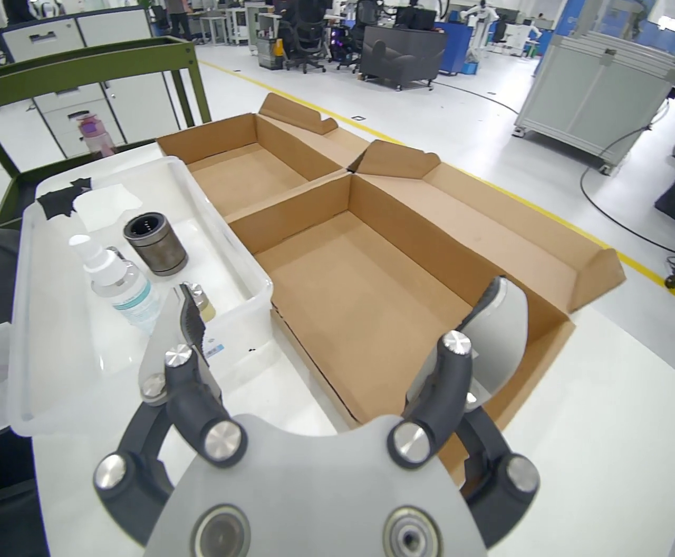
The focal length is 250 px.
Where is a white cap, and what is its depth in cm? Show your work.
Location: (104, 266)
Edge pixels: (86, 270), (104, 249)
Apparent span = √((104 - 86)² + (270 - 249)²) = 28 px
Physical span ≈ 2.3 cm
Depth = focal length × physical span / apparent span = 250 × 2.3 / 28 = 20.5 cm
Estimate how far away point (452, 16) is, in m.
3.638
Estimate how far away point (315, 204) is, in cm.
38.2
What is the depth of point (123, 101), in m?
1.557
